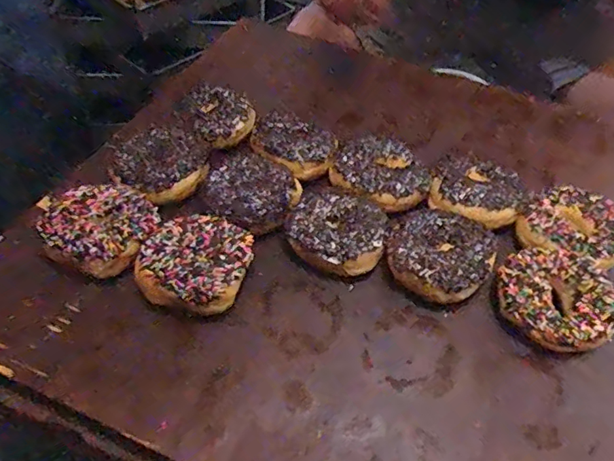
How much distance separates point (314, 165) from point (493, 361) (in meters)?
0.254

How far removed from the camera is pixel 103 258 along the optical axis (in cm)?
43.5

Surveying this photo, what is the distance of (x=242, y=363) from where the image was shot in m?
0.408

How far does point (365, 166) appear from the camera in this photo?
506mm

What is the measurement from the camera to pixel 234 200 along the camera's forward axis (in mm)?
472

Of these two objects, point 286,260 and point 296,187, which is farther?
point 296,187

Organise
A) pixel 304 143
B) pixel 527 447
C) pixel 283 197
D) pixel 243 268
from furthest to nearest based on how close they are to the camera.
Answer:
1. pixel 304 143
2. pixel 283 197
3. pixel 243 268
4. pixel 527 447

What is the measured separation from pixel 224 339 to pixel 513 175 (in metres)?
0.328

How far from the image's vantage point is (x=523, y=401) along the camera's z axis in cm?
38.8

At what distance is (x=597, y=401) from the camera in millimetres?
387

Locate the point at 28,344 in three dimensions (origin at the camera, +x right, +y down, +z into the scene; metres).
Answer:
(-0.228, 0.093, 0.411)

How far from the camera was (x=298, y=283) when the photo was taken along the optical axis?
0.439 metres

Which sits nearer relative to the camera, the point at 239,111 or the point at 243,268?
the point at 243,268

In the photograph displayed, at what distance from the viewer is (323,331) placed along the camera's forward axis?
0.419 metres

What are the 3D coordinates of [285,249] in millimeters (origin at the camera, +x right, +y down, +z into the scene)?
(-20, 17, 451)

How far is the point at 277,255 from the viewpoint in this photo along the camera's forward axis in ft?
1.476

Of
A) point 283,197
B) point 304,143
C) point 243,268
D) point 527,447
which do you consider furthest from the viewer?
point 304,143

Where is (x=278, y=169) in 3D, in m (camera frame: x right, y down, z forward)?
(-0.028, -0.060, 0.499)

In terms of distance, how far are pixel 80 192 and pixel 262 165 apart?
0.174 meters

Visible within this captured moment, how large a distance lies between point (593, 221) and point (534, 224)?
60 millimetres

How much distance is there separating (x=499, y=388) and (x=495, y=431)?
35mm

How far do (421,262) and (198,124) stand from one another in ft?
0.920
